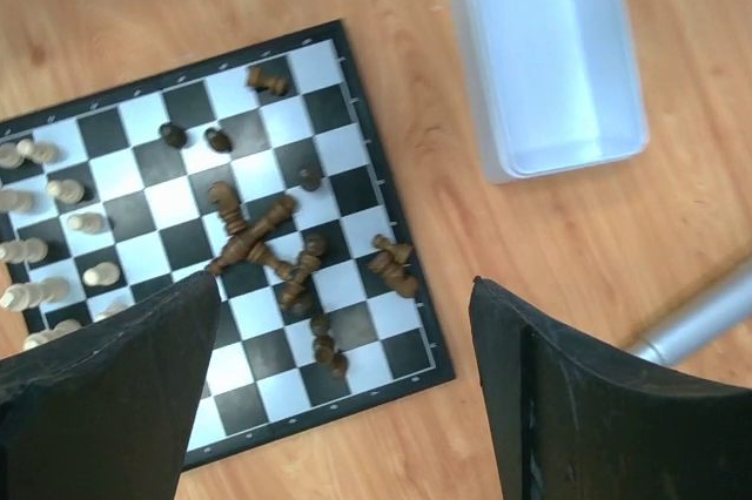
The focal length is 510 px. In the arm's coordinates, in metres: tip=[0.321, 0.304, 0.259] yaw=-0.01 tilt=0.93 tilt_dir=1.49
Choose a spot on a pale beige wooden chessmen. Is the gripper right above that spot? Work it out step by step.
Pale beige wooden chessmen: pixel (24, 250)
Where the gripper would land: (329, 264)
Error right in the image ≈ -0.203 m
Error up in the image ≈ 0.011 m
Image right, in the arm's axes = (cos(yaw), sin(yaw)) = (cos(-0.01), sin(-0.01)) = (1.000, -0.010)
Image up, in the arm's axes = (-sin(yaw), cos(yaw)) = (0.010, 1.000)
Move = error right × image right + error up × image up = -0.203 × (1.000, -0.010) + 0.011 × (0.010, 1.000) = (-0.203, 0.013) m
Goal = tip + move = (0.321, 0.304) + (-0.203, 0.013) = (0.118, 0.317) m
Length of the move = √((-0.203)² + 0.013²) = 0.203 m
Lined up (within 0.02 m)? 0.203 ≥ 0.02, so no
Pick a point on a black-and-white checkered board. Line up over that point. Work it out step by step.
Black-and-white checkered board: pixel (273, 394)
Where the gripper would land: (329, 264)
Error right in the image ≈ -0.041 m
Error up in the image ≈ -0.095 m
Image right, in the arm's axes = (cos(yaw), sin(yaw)) = (cos(-0.01), sin(-0.01)) = (1.000, -0.010)
Image up, in the arm's axes = (-sin(yaw), cos(yaw)) = (0.010, 1.000)
Move = error right × image right + error up × image up = -0.041 × (1.000, -0.010) + (-0.095) × (0.010, 1.000) = (-0.042, -0.095) m
Goal = tip + move = (0.321, 0.304) + (-0.042, -0.095) = (0.279, 0.209) m
Length of the move = √((-0.042)² + (-0.095)²) = 0.104 m
Lined up before moving (within 0.02 m)? 0.104 ≥ 0.02, so no
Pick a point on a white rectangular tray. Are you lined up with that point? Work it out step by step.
White rectangular tray: pixel (542, 27)
Where the gripper would land: (329, 264)
Error right in the image ≈ 0.168 m
Error up in the image ≈ 0.184 m
Image right, in the arm's axes = (cos(yaw), sin(yaw)) = (cos(-0.01), sin(-0.01)) = (1.000, -0.010)
Image up, in the arm's axes = (-sin(yaw), cos(yaw)) = (0.010, 1.000)
Move = error right × image right + error up × image up = 0.168 × (1.000, -0.010) + 0.184 × (0.010, 1.000) = (0.170, 0.182) m
Goal = tip + move = (0.321, 0.304) + (0.170, 0.182) = (0.491, 0.486) m
Length of the move = √(0.170² + 0.182²) = 0.249 m
Lined up (within 0.02 m)? 0.249 ≥ 0.02, so no
